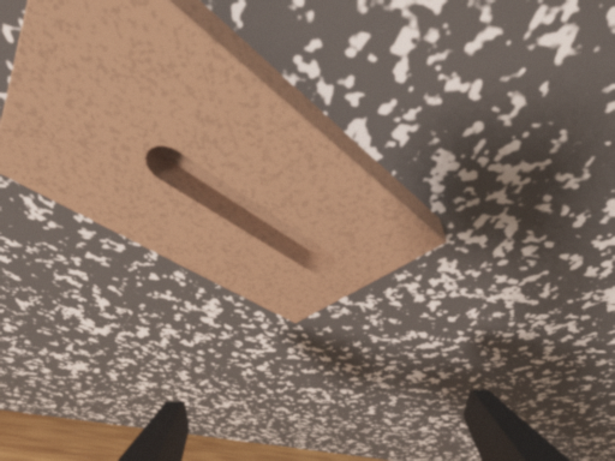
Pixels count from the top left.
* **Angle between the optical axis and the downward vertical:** 45°
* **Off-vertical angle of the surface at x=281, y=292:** 90°
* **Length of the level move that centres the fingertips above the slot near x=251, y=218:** 0.05 metres
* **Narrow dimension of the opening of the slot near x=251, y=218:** 0.01 metres
